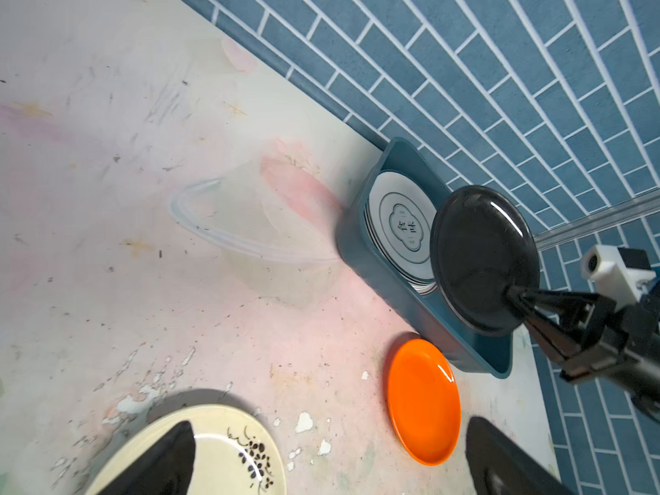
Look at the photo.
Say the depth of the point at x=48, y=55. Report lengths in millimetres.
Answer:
275 mm
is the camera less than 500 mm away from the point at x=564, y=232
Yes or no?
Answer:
no
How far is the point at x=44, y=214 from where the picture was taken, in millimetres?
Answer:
227 mm
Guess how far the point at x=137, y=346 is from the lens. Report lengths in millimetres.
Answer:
227 mm
